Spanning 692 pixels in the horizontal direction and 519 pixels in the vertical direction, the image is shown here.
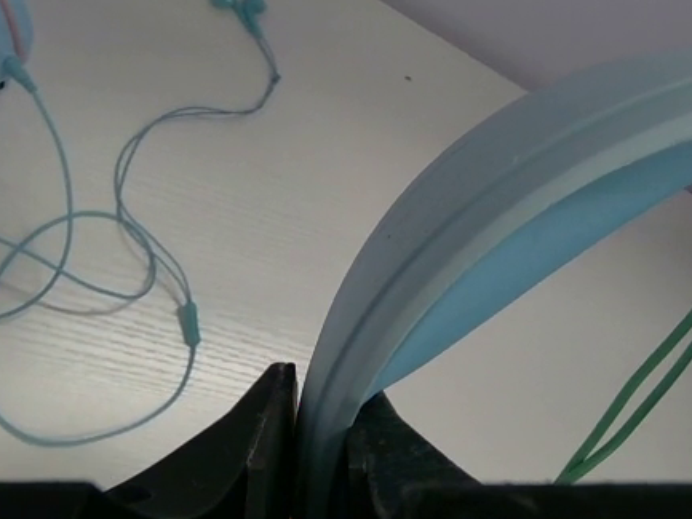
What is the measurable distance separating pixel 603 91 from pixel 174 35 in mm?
376

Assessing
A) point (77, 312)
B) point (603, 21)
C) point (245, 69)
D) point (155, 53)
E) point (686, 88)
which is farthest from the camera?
point (603, 21)

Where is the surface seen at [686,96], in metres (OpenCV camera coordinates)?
(0.053, -0.025, 0.098)

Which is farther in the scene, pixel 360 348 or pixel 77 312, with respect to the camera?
pixel 77 312

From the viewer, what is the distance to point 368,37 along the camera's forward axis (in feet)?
1.743

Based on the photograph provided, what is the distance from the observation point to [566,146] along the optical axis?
9.7 centimetres

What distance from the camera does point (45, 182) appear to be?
34.8 cm

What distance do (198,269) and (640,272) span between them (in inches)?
19.91

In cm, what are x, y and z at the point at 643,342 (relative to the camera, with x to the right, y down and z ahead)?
(31.2, 8.8, 64.9)

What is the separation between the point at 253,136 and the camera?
43.7 centimetres

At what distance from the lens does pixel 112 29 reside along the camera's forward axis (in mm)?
399

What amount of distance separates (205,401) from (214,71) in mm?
223

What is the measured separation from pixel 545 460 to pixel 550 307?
0.459 ft

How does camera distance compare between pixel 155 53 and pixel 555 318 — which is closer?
pixel 155 53

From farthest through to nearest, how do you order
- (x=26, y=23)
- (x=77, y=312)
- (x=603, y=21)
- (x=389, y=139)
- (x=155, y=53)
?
(x=603, y=21) → (x=389, y=139) → (x=155, y=53) → (x=77, y=312) → (x=26, y=23)

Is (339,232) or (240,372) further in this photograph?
(339,232)

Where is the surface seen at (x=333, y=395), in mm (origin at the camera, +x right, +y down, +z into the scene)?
(-2, 23, 104)

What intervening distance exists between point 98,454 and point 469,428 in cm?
27.6

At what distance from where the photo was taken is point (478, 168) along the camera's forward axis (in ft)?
0.337

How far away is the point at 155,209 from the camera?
0.381m

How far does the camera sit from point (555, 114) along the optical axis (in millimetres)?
103

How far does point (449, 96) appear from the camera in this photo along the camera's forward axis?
0.573m

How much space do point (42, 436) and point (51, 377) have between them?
3.0cm
